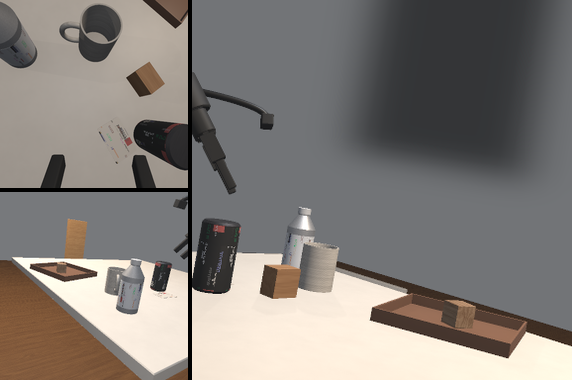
What depth does the camera see the block at column 145, row 80 at?

The scene depth at the block at column 145, row 80 is 277 mm.

Please tell me the depth of the point at column 8, row 15 as seen from the camera.

The point at column 8, row 15 has a depth from the camera of 193 mm.

Camera-wise, the mug at column 97, row 28 or the bottle at column 4, row 34, which is closer?

Between the mug at column 97, row 28 and the bottle at column 4, row 34, the lens is nearest to the bottle.

What depth would a depth sensor at the camera report for the can at column 171, row 142?

Seen from the camera, the can at column 171, row 142 lies at a depth of 196 mm.

